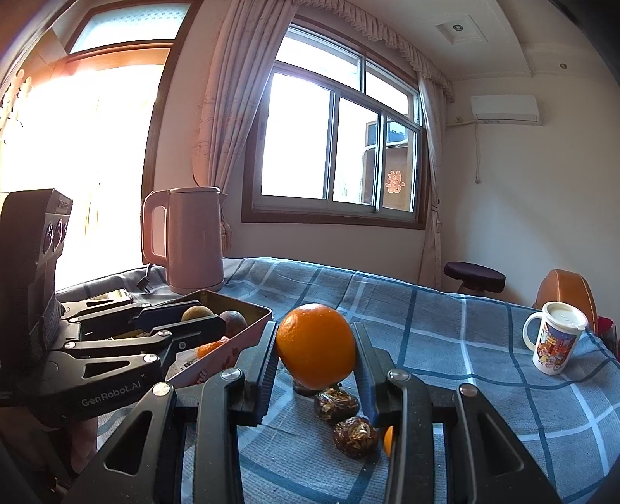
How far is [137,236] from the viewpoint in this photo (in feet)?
3.237

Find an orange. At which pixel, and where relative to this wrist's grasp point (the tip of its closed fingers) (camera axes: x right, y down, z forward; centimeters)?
(316, 346), offset (0.0, -0.5, -3.7)

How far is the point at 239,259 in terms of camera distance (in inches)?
24.10

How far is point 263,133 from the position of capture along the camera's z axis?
1.188 m

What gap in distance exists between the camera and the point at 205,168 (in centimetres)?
98.1

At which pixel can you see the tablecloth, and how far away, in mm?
[446, 341], 338 mm

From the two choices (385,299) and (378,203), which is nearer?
(385,299)

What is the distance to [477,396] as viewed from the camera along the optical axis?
0.059 metres

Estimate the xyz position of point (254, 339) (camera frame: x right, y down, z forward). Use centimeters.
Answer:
(-7.3, 9.2, 28.5)

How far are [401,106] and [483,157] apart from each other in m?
1.011

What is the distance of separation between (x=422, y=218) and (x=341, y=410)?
237.4cm

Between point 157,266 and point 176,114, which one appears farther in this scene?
point 176,114

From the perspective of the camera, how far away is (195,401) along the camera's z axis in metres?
0.066

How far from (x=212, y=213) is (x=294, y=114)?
123.1cm

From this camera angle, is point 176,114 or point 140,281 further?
point 176,114

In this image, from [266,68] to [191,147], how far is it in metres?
0.590

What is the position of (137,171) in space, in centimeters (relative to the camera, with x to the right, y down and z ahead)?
(-89.4, -48.5, 89.6)

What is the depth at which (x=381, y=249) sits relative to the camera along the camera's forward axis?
193.7cm

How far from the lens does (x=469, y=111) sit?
5.796ft
